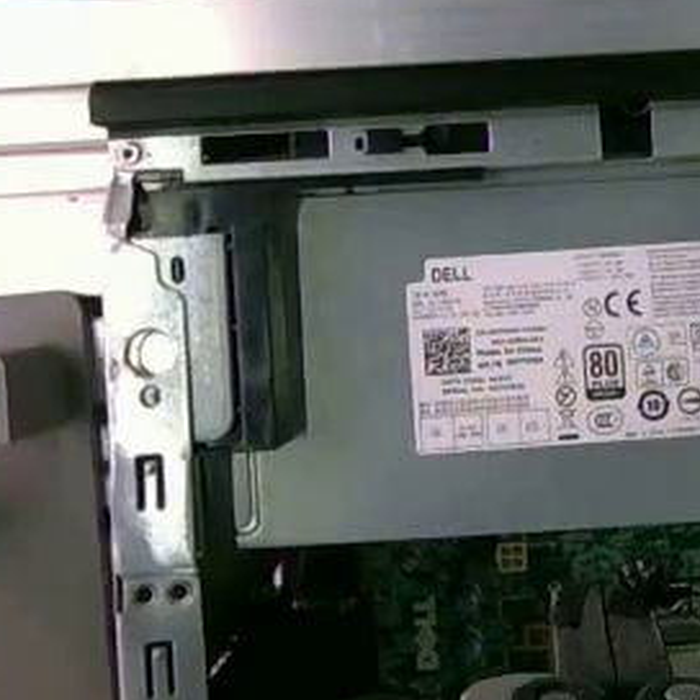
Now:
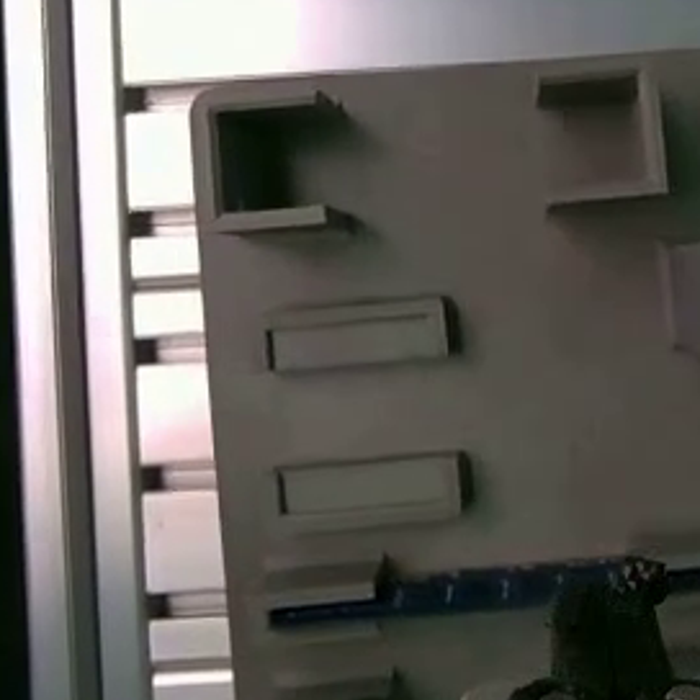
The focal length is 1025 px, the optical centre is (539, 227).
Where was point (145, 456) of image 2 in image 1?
out of view
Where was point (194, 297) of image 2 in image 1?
out of view
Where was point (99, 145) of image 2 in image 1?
out of view
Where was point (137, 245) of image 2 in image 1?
out of view
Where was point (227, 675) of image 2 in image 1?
out of view
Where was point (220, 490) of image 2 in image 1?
out of view
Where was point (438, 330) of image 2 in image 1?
out of view
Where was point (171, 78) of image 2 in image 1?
out of view
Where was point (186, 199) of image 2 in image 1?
out of view
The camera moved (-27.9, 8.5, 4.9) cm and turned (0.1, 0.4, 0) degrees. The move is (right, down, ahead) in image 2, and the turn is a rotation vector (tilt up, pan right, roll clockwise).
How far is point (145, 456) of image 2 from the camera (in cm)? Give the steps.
Match in image 1: out of view, so can't triangulate
Depth by eye ≈ 31.7 cm
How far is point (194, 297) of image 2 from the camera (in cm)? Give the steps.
Match in image 1: out of view, so can't triangulate
Depth by eye ≈ 31.9 cm
